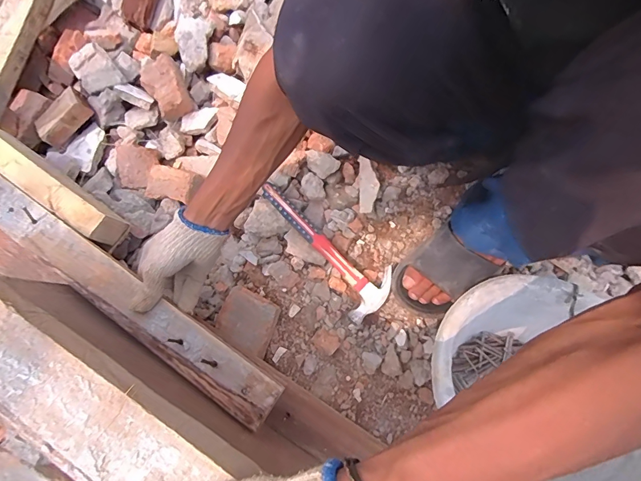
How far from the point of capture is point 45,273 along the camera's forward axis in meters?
0.577

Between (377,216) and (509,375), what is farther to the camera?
(377,216)

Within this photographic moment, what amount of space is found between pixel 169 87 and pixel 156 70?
0.047m

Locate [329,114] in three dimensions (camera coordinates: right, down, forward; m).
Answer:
(0.006, -0.088, 0.265)

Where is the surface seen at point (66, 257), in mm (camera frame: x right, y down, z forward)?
(-332, 23, 499)

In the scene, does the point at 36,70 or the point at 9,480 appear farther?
the point at 36,70

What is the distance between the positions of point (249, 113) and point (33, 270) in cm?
43.0

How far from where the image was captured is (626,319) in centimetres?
20.9

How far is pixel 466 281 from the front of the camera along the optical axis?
0.517 meters

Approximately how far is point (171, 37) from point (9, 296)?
606 millimetres

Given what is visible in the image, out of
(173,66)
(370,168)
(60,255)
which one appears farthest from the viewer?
(173,66)

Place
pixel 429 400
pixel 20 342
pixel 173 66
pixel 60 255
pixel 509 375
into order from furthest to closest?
pixel 173 66 > pixel 429 400 > pixel 60 255 > pixel 20 342 > pixel 509 375

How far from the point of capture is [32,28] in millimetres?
673

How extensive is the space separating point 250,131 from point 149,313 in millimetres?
253

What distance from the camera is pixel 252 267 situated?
607 millimetres

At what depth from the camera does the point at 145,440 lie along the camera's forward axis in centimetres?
24.6

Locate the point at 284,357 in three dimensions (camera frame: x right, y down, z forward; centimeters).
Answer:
(-5.6, 17.9, 57.9)

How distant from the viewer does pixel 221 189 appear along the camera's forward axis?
0.441 m

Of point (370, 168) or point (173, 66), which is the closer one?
point (370, 168)

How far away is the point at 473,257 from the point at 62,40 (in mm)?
818

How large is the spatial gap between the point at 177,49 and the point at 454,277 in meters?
0.644

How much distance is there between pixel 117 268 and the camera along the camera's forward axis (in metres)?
0.500

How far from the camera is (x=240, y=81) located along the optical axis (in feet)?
2.240
